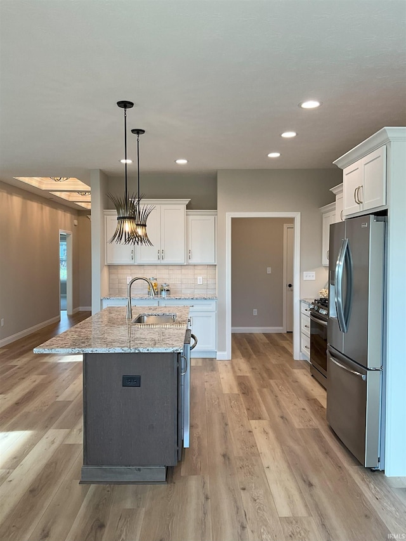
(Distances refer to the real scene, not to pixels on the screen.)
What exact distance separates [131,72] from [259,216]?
3250 mm

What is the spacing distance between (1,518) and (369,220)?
9.53 feet

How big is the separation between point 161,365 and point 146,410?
0.32m

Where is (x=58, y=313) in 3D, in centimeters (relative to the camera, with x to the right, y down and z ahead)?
(-340, 101, 889)

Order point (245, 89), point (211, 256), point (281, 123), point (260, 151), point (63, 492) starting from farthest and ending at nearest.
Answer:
point (211, 256) > point (260, 151) > point (281, 123) > point (245, 89) > point (63, 492)

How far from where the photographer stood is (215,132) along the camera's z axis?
12.5 feet

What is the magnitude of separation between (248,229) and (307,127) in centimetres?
367

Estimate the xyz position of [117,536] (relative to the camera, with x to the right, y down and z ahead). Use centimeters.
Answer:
(-45, 141, 200)

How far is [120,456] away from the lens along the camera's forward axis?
2.51 metres

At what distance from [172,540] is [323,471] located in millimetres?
1198

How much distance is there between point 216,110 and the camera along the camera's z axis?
10.5 feet

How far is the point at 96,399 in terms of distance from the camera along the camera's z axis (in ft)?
8.18

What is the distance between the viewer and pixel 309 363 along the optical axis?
534 centimetres

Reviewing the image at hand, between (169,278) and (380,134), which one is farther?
(169,278)

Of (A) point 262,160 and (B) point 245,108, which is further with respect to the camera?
(A) point 262,160

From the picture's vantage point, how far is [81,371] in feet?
16.2

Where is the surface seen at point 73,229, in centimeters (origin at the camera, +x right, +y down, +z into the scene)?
(-340, -106, 992)

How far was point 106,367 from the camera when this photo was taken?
2486mm

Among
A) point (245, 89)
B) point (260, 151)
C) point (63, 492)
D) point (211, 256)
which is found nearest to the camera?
point (63, 492)

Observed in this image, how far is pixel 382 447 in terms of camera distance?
2.61 meters

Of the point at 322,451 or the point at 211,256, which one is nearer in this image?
the point at 322,451

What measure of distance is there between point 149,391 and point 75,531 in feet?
2.73

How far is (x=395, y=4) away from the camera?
186 centimetres
